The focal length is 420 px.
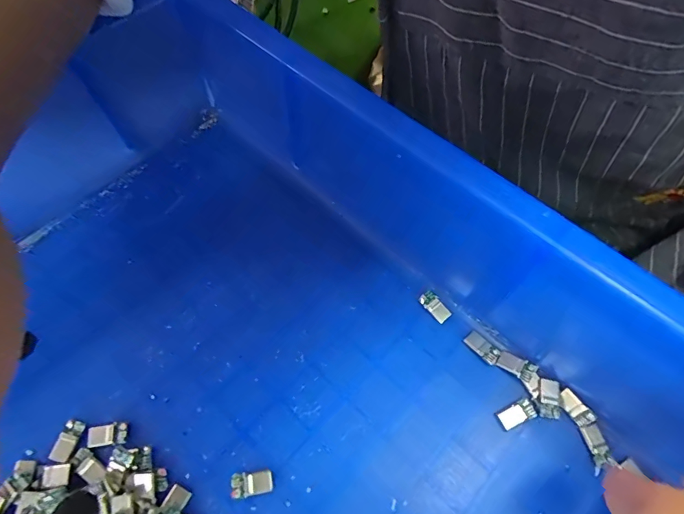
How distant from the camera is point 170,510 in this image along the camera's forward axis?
0.155 metres

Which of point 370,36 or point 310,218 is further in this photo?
point 370,36

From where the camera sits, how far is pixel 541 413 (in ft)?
0.563

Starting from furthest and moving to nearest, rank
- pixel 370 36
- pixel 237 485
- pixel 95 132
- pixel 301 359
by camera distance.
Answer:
pixel 370 36, pixel 95 132, pixel 301 359, pixel 237 485

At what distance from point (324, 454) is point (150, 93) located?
192 mm

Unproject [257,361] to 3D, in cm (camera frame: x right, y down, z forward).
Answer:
(-3.7, 4.7, 18.5)

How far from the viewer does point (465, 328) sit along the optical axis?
7.53 inches

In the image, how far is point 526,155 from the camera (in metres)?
0.231

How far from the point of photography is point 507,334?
186 millimetres

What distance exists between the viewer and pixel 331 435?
172 mm

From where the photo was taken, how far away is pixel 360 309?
7.76 inches

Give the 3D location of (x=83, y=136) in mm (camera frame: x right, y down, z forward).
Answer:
(-125, -58, 202)

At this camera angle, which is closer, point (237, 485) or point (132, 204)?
point (237, 485)

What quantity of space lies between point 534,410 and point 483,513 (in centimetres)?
4.5

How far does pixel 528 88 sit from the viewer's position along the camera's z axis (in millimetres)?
190

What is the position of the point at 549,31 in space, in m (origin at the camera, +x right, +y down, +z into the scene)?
(0.078, -0.085, 0.157)

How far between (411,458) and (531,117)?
0.171m

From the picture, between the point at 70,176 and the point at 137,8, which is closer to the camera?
the point at 137,8

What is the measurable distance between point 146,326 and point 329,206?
4.18 inches

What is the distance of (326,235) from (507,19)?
12.2 centimetres

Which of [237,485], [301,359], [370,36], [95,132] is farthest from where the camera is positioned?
[370,36]

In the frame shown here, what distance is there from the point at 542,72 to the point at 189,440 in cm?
21.3

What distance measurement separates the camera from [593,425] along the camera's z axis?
170mm
